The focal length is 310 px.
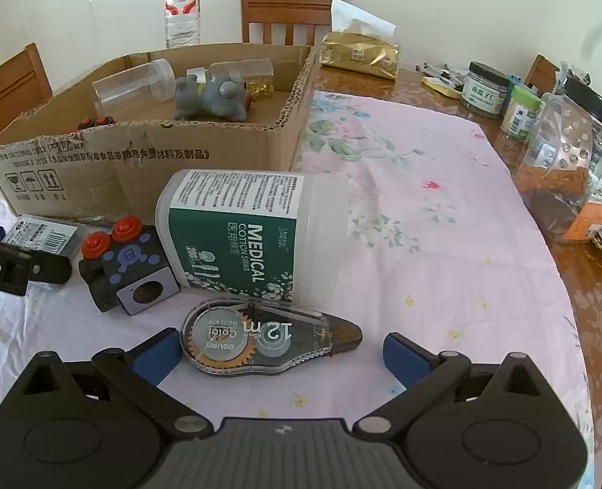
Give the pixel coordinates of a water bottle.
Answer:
[182,12]

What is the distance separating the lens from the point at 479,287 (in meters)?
0.178

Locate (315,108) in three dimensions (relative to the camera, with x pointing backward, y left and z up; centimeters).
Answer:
(-33.3, -1.8, 15.6)

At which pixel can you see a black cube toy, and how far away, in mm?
[128,265], 140 mm

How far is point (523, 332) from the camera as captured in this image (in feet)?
0.512

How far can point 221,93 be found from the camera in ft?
0.808

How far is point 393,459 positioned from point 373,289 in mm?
131

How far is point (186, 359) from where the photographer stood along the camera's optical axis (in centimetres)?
13.6

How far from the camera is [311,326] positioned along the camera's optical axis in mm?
144

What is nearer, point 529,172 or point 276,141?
point 276,141

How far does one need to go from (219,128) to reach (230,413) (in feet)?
0.426

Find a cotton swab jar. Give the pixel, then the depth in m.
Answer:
(251, 234), 0.123 m

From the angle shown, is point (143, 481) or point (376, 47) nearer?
point (143, 481)

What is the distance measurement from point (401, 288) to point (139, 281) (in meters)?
0.143

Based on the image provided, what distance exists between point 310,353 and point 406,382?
0.154ft

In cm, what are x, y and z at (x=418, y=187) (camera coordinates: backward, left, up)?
(-24.3, -9.8, 4.8)

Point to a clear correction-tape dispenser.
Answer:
[268, 336]

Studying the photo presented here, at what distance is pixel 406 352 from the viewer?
0.366 feet

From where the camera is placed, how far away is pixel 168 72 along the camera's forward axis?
280 millimetres

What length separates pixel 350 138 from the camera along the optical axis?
28.8 cm
